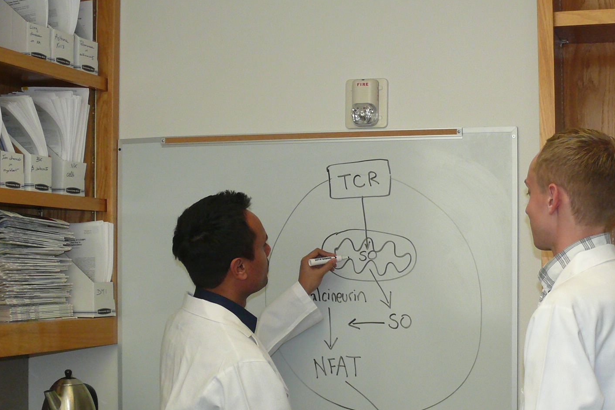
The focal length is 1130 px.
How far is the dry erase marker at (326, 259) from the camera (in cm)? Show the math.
Opposite edges: (307, 259), (349, 261)
Physical size across the line of sight ≈ 11.5 cm
Apparent size = √((349 - 307)² + (261 - 259)²) = 42 px
Distance = focal length · physical size / apparent size = 1130 · 11.5 / 42 = 309.4 cm
